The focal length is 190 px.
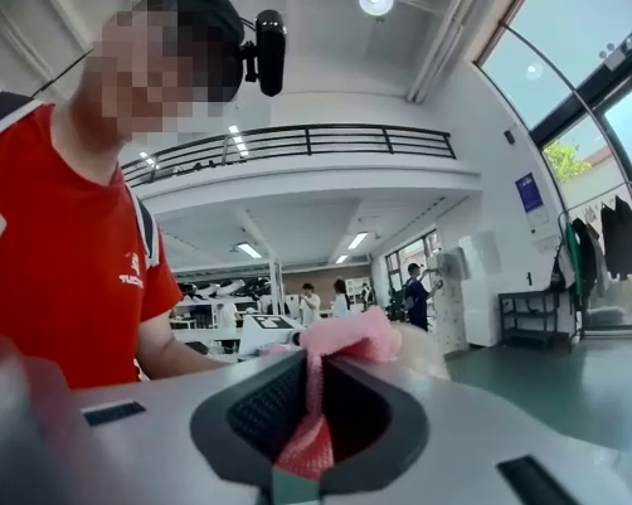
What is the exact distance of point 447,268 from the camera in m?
2.852

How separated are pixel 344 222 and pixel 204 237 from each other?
2.919 m

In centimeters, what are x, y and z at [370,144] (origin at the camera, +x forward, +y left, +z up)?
(261.6, -83.1, 166.0)

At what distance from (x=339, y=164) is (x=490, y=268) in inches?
99.81

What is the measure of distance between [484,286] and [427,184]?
1.609 meters

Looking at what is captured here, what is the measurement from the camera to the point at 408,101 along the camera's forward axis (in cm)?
299.9

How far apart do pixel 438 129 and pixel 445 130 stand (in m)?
0.127

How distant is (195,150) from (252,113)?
1.443m

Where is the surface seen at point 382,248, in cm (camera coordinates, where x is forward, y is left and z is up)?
(563.8, -203.3, 12.1)

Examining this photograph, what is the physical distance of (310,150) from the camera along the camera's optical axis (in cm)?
246.5

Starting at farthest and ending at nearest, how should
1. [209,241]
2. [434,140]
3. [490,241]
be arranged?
1. [209,241]
2. [434,140]
3. [490,241]

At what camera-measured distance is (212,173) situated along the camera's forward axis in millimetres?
2218

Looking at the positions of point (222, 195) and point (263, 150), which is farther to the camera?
point (263, 150)

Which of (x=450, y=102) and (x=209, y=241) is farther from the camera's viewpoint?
(x=209, y=241)

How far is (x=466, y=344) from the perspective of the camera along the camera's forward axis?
2.379 meters

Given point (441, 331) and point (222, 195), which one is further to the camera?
point (441, 331)

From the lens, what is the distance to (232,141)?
107.85 inches

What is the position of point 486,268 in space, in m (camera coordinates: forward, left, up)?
(2.091, -2.368, -0.215)

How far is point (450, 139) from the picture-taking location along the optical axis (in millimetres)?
2667

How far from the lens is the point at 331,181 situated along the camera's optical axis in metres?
2.290

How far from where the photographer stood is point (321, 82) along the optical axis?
3.062 meters

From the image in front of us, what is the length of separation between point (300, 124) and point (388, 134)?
147.8 cm

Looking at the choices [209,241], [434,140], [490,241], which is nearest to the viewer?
[490,241]
